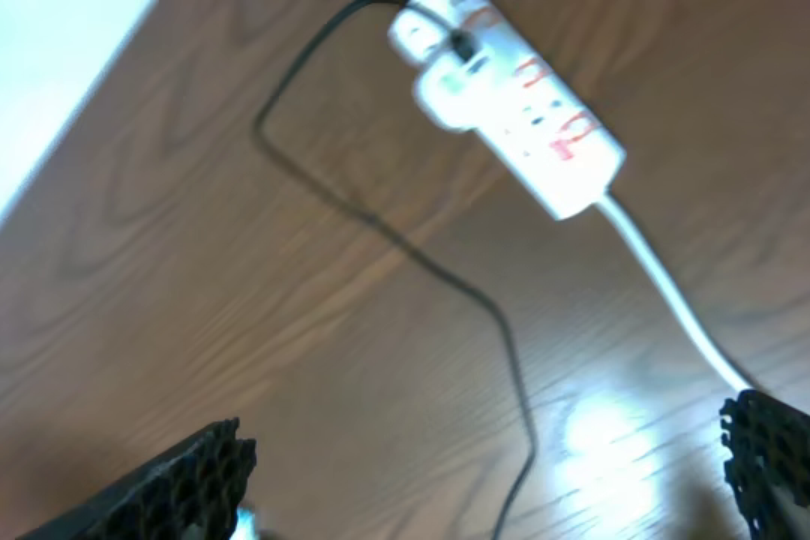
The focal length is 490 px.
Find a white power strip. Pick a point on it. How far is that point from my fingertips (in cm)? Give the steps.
Where the fingertips would meet: pixel (465, 446), depth: about 9.5 cm
White power strip: pixel (495, 95), depth: about 35.1 cm
Ahead = object depth - fingertip depth = 35.1 - 9.5 = 25.6 cm
Right of the fingertips: about 2.1 cm
Down from the fingertips: about -15.9 cm
Straight-line distance = sqrt(ahead^2 + right^2 + down^2) = sqrt(25.6^2 + 2.1^2 + (-15.9)^2) = 30.2 cm
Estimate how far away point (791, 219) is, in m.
0.35
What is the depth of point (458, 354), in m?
0.43
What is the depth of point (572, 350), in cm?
40.3
